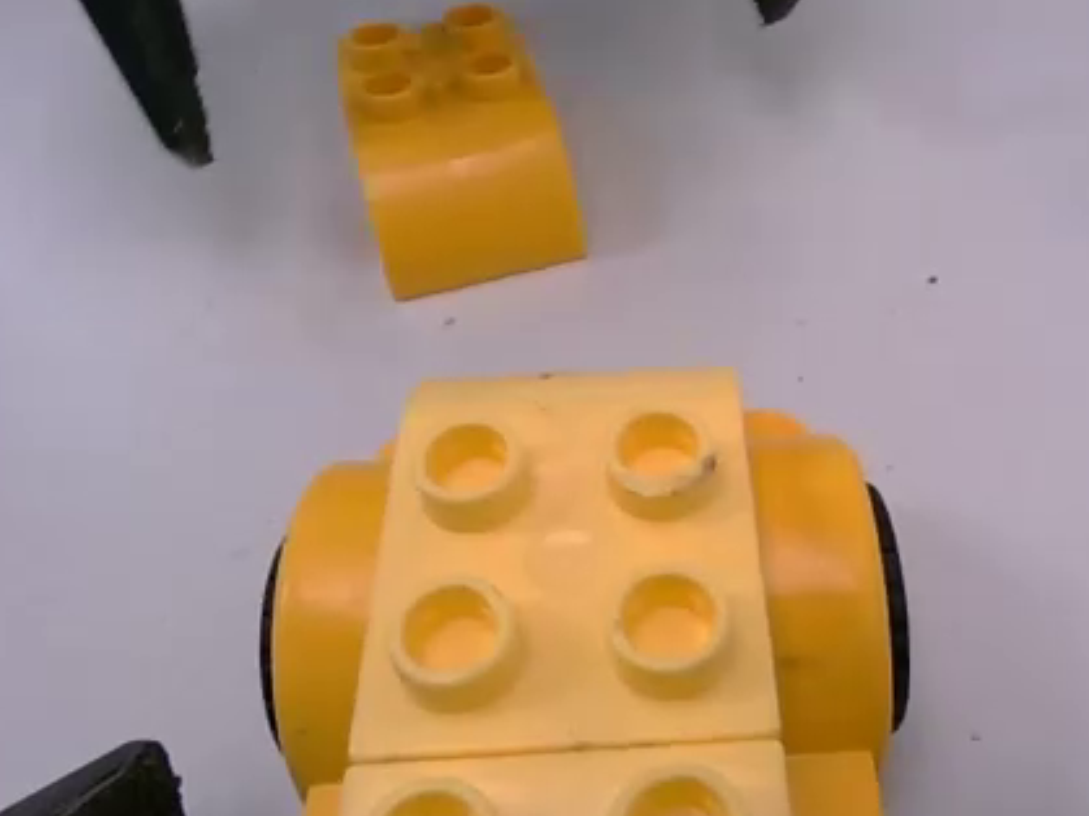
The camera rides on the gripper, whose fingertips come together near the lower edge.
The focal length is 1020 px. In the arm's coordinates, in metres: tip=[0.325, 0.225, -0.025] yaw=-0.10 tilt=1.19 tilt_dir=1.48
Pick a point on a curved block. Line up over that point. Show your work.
Curved block: pixel (461, 175)
Where the gripper would land: (681, 793)
Gap right in the picture ≈ -0.033 m
Gap up in the picture ≈ 0.095 m
Picture right, in the arm's axes = (cos(yaw), sin(yaw)) = (cos(-0.10), sin(-0.10)) = (0.995, -0.100)
Picture up, in the arm's axes = (-sin(yaw), cos(yaw)) = (0.100, 0.995)
Move = gap right × picture right + gap up × picture up = -0.033 × (0.995, -0.100) + 0.095 × (0.100, 0.995) = (-0.023, 0.098) m
New position = tip + move = (0.325, 0.225) + (-0.023, 0.098) = (0.302, 0.323) m
Distance to move = √((-0.023)² + 0.098²) = 0.101 m
Already lined up (within 0.02 m)? 0.101 ≥ 0.02, so no
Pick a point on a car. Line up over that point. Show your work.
Car: pixel (565, 643)
Where the gripper would land: (681, 793)
Gap right in the picture ≈ -0.008 m
Gap up in the picture ≈ 0.003 m
Picture right, in the arm's axes = (cos(yaw), sin(yaw)) = (cos(-0.10), sin(-0.10)) = (0.995, -0.100)
Picture up, in the arm's axes = (-sin(yaw), cos(yaw)) = (0.100, 0.995)
Move = gap right × picture right + gap up × picture up = -0.008 × (0.995, -0.100) + 0.003 × (0.100, 0.995) = (-0.008, 0.004) m
New position = tip + move = (0.325, 0.225) + (-0.008, 0.004) = (0.317, 0.229) m
Distance to move = √((-0.008)² + 0.004²) = 0.009 m
Already lined up (within 0.02 m)? 0.009 < 0.02, so yes
